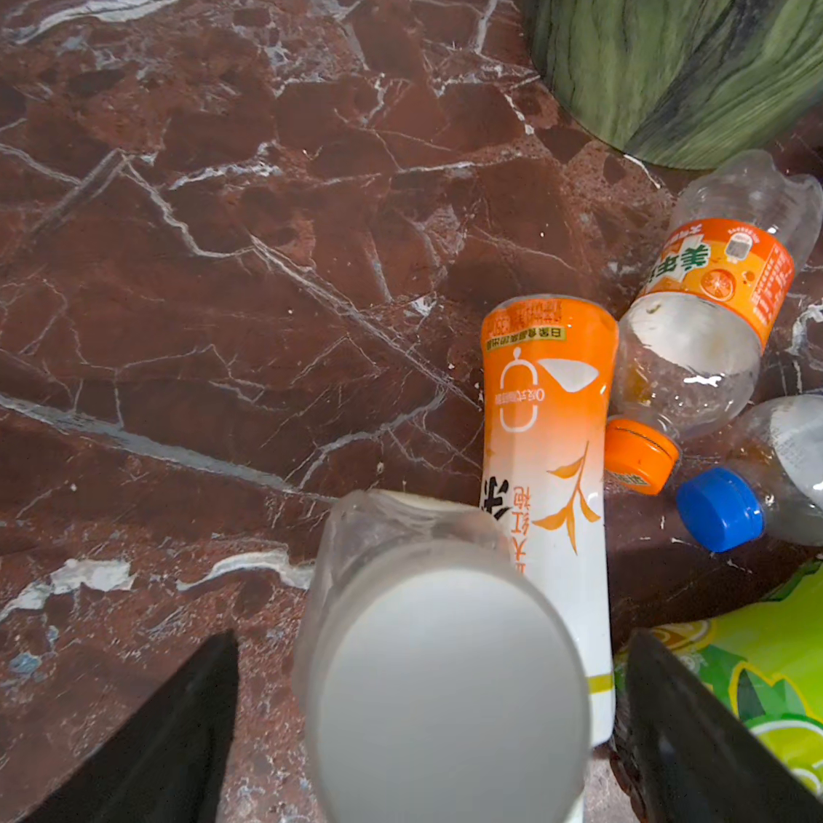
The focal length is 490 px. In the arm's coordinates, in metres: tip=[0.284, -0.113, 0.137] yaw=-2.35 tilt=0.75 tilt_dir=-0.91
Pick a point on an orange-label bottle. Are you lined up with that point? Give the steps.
Orange-label bottle: at (726, 263)
Spot straight below the gripper: (388, 591)
Error right in the picture ≈ 0.139 m
Error up in the picture ≈ 0.127 m
Picture right, in the arm's axes = (cos(yaw), sin(yaw)) = (cos(-2.35), sin(-2.35)) = (-0.703, -0.711)
Picture up, in the arm's axes = (-sin(yaw), cos(yaw)) = (0.711, -0.703)
Move = error right × picture right + error up × picture up = 0.139 × (-0.703, -0.711) + 0.127 × (0.711, -0.703) = (-0.007, -0.188) m
Goal = tip + move = (0.284, -0.113) + (-0.007, -0.188) = (0.277, -0.301) m
Distance to move = √((-0.007)² + (-0.188)²) = 0.188 m
Lined up (within 0.02 m)? 0.188 ≥ 0.02, so no
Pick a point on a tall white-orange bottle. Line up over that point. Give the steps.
Tall white-orange bottle: at (546, 336)
Spot straight below the gripper: (388, 591)
Error right in the picture ≈ 0.058 m
Error up in the picture ≈ 0.094 m
Picture right, in the arm's axes = (cos(yaw), sin(yaw)) = (cos(-2.35), sin(-2.35)) = (-0.703, -0.711)
Picture up, in the arm's axes = (-sin(yaw), cos(yaw)) = (0.711, -0.703)
Move = error right × picture right + error up × picture up = 0.058 × (-0.703, -0.711) + 0.094 × (0.711, -0.703) = (0.026, -0.107) m
Goal = tip + move = (0.284, -0.113) + (0.026, -0.107) = (0.310, -0.220) m
Distance to move = √(0.026² + (-0.107)²) = 0.110 m
Lined up before the move (within 0.02 m)? 0.110 ≥ 0.02, so no
